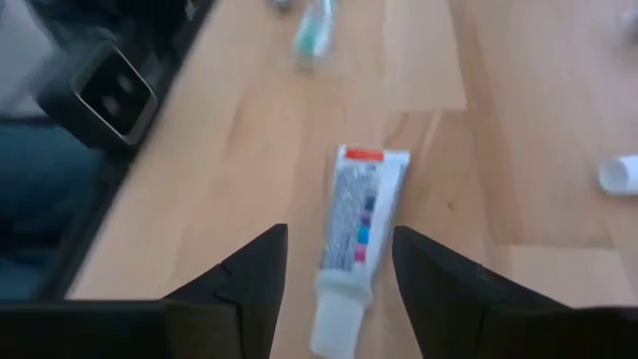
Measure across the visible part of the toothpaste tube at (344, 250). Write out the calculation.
Real size ≈ 2.3 cm
Edges: (323, 247), (381, 257)
Apparent size = √((381 - 323)² + (257 - 247)²) = 59 px
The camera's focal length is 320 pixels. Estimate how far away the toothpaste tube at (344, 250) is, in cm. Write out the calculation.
Depth = focal length × real size / apparent size = 320 × 2.3 / 59 = 12.5 cm
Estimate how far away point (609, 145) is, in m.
0.152
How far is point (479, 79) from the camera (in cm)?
18.9
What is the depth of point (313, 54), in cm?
21.4
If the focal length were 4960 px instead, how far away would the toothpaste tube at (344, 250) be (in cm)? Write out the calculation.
Depth = focal length × real size / apparent size = 4960 × 2.3 / 59 = 193.4 cm
